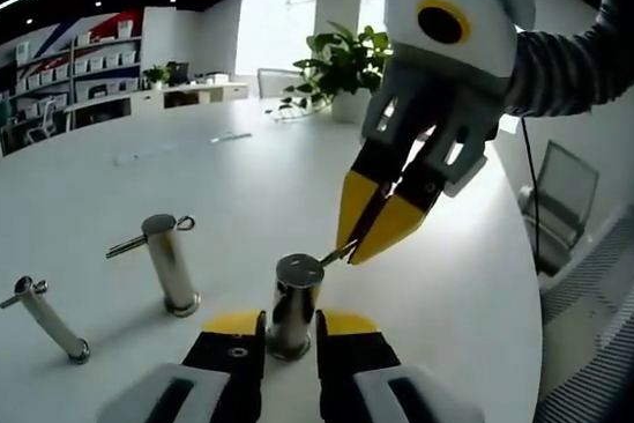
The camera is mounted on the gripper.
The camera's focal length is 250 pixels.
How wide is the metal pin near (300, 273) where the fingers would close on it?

1.8 cm

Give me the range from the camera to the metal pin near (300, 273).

9.7 cm

